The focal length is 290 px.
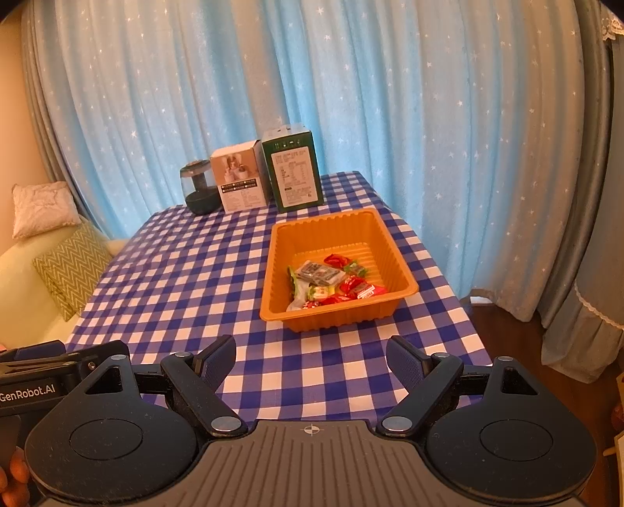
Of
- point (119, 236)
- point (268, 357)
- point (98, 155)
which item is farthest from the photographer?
point (119, 236)

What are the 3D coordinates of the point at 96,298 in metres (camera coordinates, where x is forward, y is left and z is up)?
(0.615, 0.561, -0.073)

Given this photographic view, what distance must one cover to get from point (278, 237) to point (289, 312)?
220mm

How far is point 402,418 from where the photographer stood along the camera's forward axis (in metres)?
0.059

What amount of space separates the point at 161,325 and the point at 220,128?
2.744ft

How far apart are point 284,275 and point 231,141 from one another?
2.641 ft

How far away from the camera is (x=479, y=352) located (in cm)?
34.3

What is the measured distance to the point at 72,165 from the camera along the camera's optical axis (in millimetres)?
1183

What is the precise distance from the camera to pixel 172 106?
97.1 cm

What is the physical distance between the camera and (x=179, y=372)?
8.0 centimetres

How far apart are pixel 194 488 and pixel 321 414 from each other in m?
0.320

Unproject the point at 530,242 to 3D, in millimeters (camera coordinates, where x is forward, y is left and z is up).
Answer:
(1010, -959, 122)

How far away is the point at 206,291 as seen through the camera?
56.9 cm

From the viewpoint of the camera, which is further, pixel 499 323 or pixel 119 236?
pixel 119 236

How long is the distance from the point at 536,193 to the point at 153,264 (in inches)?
54.32

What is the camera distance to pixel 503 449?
0.138ft

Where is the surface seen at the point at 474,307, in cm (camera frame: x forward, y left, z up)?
(135.5, -85.6, -19.2)

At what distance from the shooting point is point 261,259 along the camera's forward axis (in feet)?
2.067

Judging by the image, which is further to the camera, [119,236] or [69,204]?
[119,236]

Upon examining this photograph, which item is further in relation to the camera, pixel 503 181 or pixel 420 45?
pixel 503 181

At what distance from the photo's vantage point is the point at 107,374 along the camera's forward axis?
7.1 cm

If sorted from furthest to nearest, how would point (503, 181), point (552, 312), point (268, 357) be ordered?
point (552, 312) > point (503, 181) > point (268, 357)

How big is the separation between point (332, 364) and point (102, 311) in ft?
1.825
